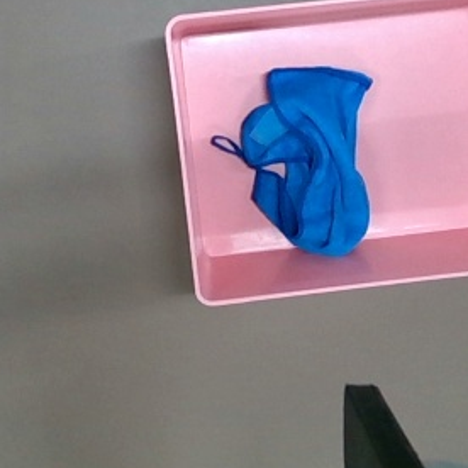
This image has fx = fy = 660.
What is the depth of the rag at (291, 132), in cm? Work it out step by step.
Physical size ≈ 16.1 cm
Endpoints: (290, 241), (293, 68)
Size in pixels = sqrt((293 - 290)^2 + (241 - 68)^2) = 173 px
Distance = focal length * physical size / size in pixels = 660 * 16.1 / 173 = 61.4 cm
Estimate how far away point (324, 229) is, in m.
0.604
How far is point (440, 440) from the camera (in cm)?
68.7
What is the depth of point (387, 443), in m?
0.121
